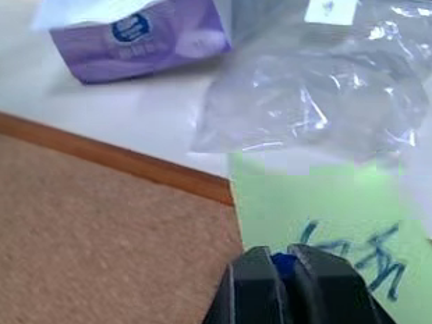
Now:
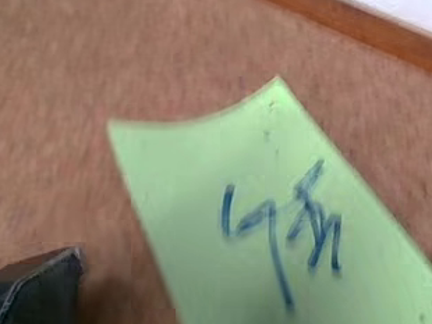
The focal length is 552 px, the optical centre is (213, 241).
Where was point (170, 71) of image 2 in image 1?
[205, 286]
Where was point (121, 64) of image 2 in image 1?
[170, 287]
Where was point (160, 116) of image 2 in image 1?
hidden
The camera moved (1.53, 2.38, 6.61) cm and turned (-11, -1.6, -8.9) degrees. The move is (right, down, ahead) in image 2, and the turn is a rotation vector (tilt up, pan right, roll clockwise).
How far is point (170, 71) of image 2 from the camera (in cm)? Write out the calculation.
In image 1: (205, 286)
Lens distortion: small
Corrected for the turn = (205, 286) rotated by (11, 1.6, 8.9) degrees = (222, 180)
Parallax in y = 180 - 71 = 109 px
Pixels from centre = 180 - 241 = -61 px
Depth = (focal length · move down - pixels from centre · move ahead) / parallax = (552 · 2.38 - (-61) · 6.61) / 109 = (1313.76 - (-403.21)) / 109 = 1716.97 / 109 = 15.8 cm
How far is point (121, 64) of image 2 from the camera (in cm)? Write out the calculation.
In image 1: (170, 287)
Lens distortion: small
Corrected for the turn = (170, 287) rotated by (11, 1.6, 8.9) degrees = (187, 175)
Parallax in y = 175 - 64 = 111 px
Pixels from centre = 175 - 241 = -66 px
Depth = (focal length · move down - pixels from centre · move ahead) / parallax = (552 · 2.38 - (-66) · 6.61) / 111 = (1313.76 - (-436.26)) / 111 = 1750.02 / 111 = 15.8 cm
